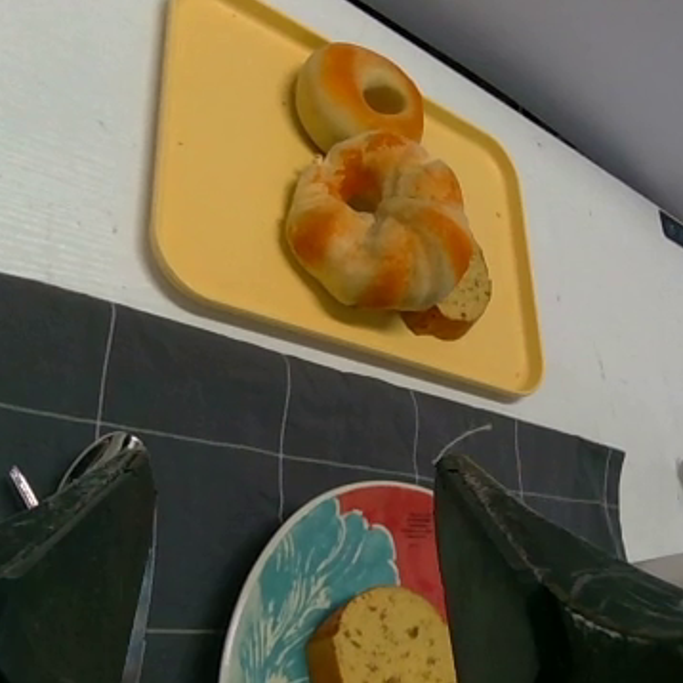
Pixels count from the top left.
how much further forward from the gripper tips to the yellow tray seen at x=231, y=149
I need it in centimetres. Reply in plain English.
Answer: Measured along the approach axis, the fingertips are short of the yellow tray seen at x=231, y=149 by 29.7 cm.
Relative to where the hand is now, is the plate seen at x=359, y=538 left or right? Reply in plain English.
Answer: To grasp the plate seen at x=359, y=538, the jaws have to slide right.
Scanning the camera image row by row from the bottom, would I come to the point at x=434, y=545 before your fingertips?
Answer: Yes.
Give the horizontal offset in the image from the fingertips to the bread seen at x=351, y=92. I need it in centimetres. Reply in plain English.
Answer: Relative to the jaws, the side-to-side position of the bread seen at x=351, y=92 is 2.4 cm right.
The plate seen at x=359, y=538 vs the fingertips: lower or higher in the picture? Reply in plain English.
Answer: The plate seen at x=359, y=538 is lower in the picture.
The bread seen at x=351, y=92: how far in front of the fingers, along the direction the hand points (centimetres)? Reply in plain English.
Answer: The forward offset of the bread seen at x=351, y=92 from the gripper's fingertips along the tool axis is 34.7 cm.
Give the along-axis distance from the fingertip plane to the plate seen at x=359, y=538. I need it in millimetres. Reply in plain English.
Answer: The approach-axis offset between the TCP and the plate seen at x=359, y=538 is 101 mm.
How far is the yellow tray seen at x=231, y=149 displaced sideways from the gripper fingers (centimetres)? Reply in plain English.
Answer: The off-center distance of the yellow tray seen at x=231, y=149 from the gripper centerline is 4.6 cm left.
